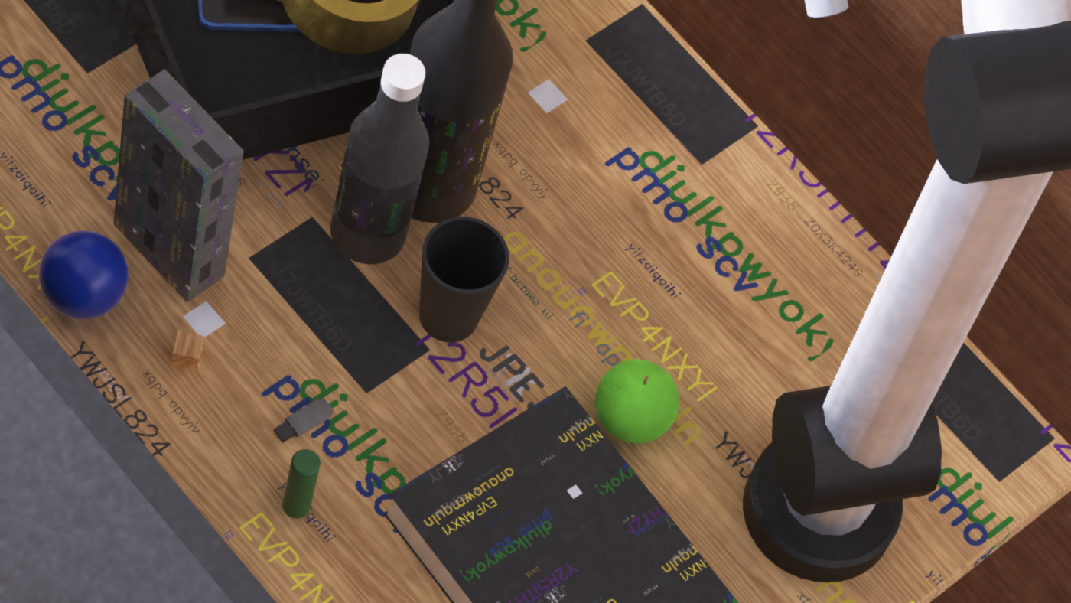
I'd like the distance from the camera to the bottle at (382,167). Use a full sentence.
From the viewpoint of this photo, the bottle at (382,167) is 2.36 m away.

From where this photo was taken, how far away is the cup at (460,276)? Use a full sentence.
The depth at the cup at (460,276) is 2.46 m.

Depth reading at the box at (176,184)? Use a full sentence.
Relative to the camera, the box at (176,184) sits at a depth of 2.32 m.

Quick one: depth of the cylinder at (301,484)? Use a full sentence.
The distance between the lens and the cylinder at (301,484) is 2.31 m.

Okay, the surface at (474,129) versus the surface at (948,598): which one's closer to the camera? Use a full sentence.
Of the surface at (474,129) and the surface at (948,598), the shallower in depth is the surface at (474,129).

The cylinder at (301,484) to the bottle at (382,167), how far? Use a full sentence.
The distance separating the cylinder at (301,484) and the bottle at (382,167) is roughly 0.24 m.

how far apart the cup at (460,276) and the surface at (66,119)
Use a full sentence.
The straight-line distance between the cup at (460,276) and the surface at (66,119) is 0.33 m.

